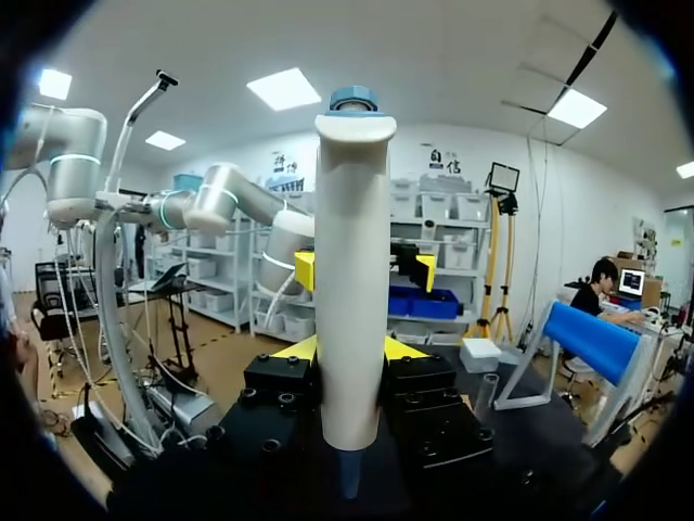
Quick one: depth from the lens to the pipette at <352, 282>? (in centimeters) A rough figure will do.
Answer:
7 cm
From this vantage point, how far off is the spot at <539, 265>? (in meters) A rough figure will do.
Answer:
1.99 m
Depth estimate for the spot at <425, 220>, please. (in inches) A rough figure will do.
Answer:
68 in
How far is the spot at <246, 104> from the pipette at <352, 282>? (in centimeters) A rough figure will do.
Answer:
288 cm
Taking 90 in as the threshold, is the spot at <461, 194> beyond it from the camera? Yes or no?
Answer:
no
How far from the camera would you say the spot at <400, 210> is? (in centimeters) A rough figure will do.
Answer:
201 cm
